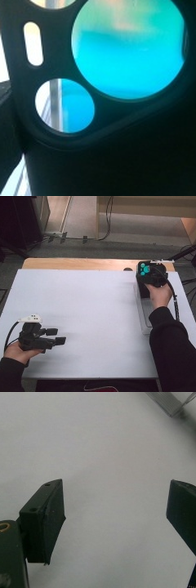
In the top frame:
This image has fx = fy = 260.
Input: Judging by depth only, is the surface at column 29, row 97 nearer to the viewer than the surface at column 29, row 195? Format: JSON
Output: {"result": true}
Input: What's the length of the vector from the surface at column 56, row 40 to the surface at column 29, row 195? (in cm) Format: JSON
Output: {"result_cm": 13.0}
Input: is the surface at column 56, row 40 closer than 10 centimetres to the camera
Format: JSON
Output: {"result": true}
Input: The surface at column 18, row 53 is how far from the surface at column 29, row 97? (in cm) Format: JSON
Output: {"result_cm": 1.3}
